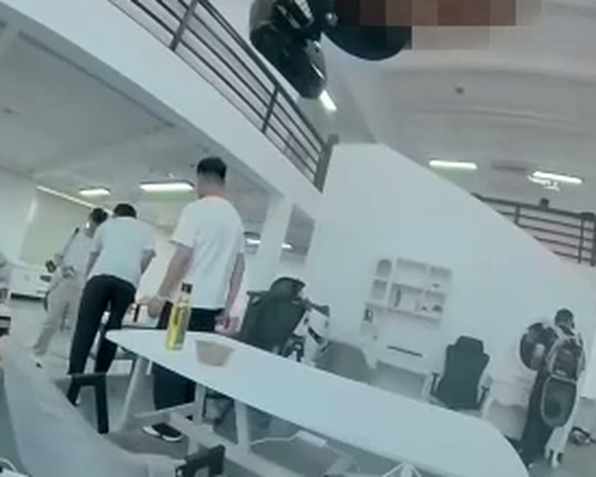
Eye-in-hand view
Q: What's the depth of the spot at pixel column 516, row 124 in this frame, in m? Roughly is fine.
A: Around 5.75 meters.
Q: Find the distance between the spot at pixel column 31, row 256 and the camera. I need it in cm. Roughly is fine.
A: Roughly 478 centimeters.
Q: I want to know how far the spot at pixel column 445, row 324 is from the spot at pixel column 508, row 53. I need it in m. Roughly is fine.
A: I'd say 4.34 meters.
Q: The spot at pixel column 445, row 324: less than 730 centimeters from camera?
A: yes
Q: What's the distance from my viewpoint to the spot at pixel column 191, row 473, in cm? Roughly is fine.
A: 48 centimeters.
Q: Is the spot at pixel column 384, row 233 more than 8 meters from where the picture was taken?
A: no
